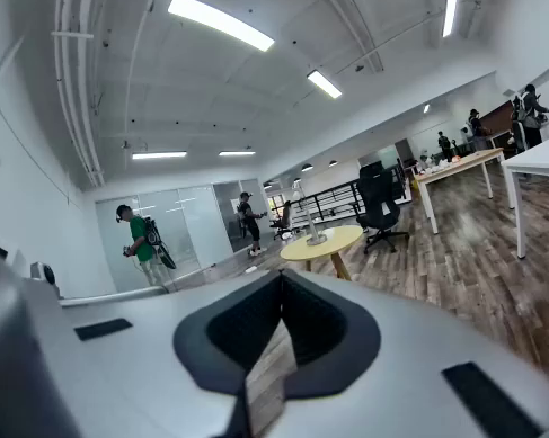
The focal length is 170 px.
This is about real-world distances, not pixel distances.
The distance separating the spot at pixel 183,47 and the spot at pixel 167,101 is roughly 1398 mm.
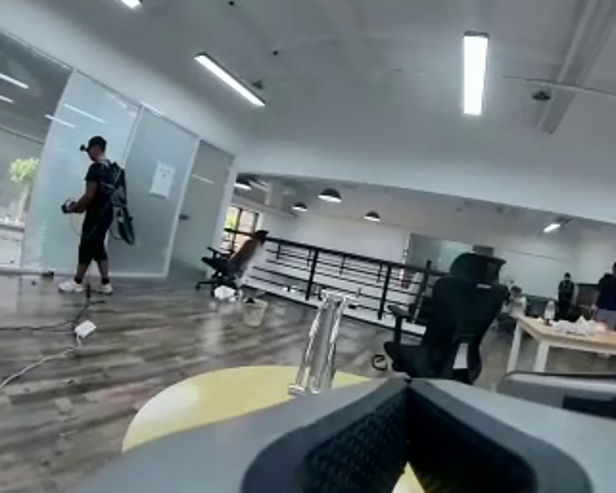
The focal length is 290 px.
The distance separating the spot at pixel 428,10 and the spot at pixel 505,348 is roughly 4750 mm.
